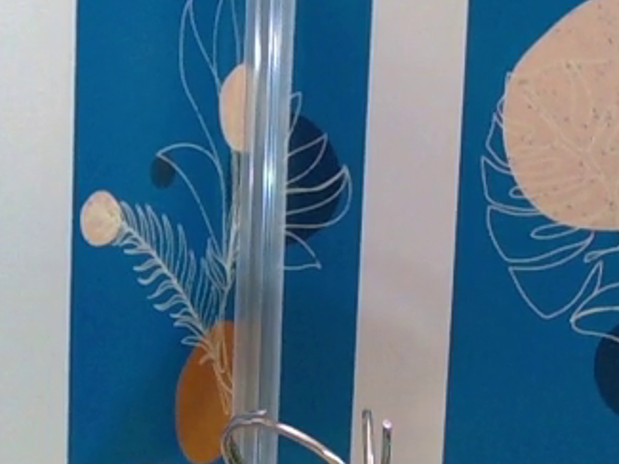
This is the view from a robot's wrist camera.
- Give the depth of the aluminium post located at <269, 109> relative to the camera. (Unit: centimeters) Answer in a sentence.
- Along the camera's viewing axis, the aluminium post located at <269, 109> is 87.8 cm out.
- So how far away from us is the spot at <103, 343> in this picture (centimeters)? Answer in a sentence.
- Relative to the camera, the spot at <103, 343> sits at a depth of 69.9 cm.
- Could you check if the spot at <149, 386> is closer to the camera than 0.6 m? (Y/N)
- N
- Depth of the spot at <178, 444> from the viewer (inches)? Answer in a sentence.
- In this image, the depth of the spot at <178, 444> is roughly 31.6 in.
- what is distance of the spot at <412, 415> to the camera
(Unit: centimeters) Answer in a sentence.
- Measured from the camera, the spot at <412, 415> is 81.7 cm away.
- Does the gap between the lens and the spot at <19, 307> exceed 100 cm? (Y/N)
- N
